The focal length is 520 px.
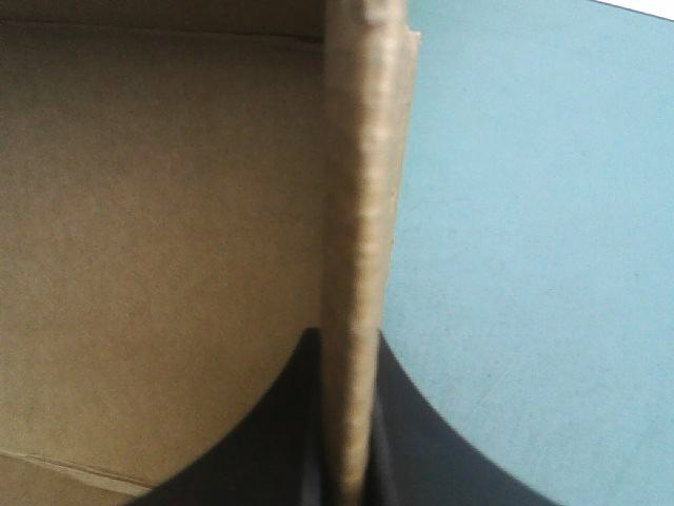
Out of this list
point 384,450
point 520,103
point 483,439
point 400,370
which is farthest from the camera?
point 520,103

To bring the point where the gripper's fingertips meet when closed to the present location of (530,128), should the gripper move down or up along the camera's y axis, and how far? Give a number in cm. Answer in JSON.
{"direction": "up", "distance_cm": 10.6}

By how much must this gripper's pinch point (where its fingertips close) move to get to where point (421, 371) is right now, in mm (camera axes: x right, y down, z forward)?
(52, 57, 203)

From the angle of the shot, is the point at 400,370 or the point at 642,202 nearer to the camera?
the point at 400,370

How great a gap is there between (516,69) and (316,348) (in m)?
0.364

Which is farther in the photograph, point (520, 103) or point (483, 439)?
point (520, 103)

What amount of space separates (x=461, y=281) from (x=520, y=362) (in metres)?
0.060

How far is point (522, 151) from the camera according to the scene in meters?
0.379

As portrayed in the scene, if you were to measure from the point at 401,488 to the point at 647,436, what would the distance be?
0.317 meters

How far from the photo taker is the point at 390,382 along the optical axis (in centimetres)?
9.4

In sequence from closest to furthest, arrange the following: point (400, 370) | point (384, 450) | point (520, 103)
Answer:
point (384, 450)
point (400, 370)
point (520, 103)

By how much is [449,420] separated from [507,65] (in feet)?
0.874

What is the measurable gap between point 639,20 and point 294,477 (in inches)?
18.86

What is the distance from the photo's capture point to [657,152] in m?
0.377

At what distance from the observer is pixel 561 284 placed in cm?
34.3

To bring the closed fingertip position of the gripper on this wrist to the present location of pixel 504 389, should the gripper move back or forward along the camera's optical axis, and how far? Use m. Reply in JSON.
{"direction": "forward", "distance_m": 0.198}

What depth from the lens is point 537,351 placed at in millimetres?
328

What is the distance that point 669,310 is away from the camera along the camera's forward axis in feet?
1.100

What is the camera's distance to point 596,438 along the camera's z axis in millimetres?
310

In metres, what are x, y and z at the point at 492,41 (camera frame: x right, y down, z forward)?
(0.124, -0.148, 0.416)

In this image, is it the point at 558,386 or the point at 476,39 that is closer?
the point at 558,386

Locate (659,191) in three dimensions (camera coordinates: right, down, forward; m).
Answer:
(0.225, -0.026, 0.365)

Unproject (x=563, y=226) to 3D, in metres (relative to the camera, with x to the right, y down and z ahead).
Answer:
(0.156, -0.002, 0.358)

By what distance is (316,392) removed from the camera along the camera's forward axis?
89 mm

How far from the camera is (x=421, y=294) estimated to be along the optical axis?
1.123ft

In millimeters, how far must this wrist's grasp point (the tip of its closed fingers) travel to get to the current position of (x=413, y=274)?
231

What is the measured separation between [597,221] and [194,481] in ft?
1.166
